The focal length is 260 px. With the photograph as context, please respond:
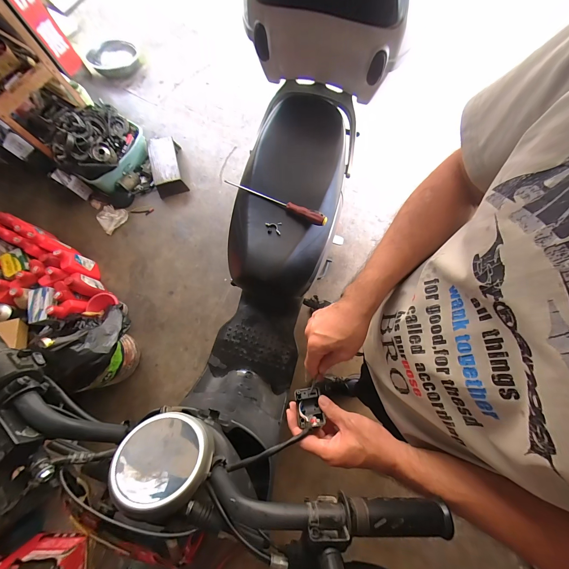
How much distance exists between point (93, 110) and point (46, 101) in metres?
0.655

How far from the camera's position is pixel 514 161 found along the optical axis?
0.714 feet

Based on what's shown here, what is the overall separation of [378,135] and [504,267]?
3.413 ft

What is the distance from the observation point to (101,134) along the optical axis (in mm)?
1557

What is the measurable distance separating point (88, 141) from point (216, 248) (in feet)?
3.092

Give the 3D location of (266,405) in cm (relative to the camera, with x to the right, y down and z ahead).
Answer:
(-7.0, 46.9, 99.5)

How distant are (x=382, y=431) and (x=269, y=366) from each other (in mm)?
767

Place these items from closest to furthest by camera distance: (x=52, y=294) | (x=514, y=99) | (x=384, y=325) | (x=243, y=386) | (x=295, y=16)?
(x=514, y=99)
(x=384, y=325)
(x=295, y=16)
(x=243, y=386)
(x=52, y=294)

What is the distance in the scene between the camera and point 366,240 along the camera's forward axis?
5.254 ft

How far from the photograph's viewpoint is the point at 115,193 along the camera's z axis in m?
1.757

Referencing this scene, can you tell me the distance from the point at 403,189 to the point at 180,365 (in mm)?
1558

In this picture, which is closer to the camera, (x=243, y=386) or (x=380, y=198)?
(x=243, y=386)

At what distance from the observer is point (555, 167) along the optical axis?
0.589 feet

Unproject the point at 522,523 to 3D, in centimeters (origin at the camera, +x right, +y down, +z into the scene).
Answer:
(24.6, 24.8, 26.5)

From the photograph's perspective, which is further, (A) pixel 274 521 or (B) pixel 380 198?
(B) pixel 380 198

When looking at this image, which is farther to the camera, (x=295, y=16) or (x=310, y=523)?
(x=295, y=16)

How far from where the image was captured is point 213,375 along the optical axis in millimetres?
1083

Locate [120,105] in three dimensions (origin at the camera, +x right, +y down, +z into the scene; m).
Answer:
(-1.372, -1.504, 2.153)

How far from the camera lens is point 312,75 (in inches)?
33.93

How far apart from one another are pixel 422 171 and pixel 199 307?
1399mm

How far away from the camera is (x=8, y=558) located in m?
1.084

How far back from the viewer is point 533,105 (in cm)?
23.3

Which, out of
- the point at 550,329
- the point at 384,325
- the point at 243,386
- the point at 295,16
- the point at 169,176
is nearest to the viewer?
the point at 550,329
